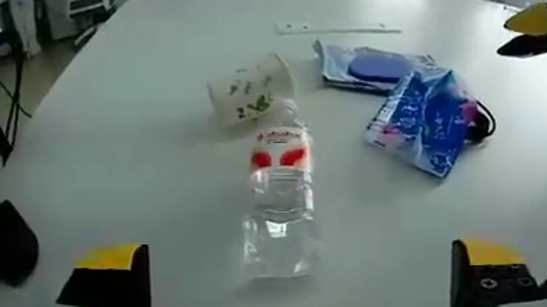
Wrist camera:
(1) As the image shows it, is the plastic bottle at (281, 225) left or right of the blue packet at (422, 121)?
Solution: left
(2) In the picture, does the path from the paper cup to the plastic bottle go down or up?
Solution: down
(3) With the paper cup as the goal, is the required motion of the blue packet to the left or to the right in the image?
Solution: left
(4) Image-space vertical direction of the plastic bottle relative to the blue packet: up or down?
Solution: down
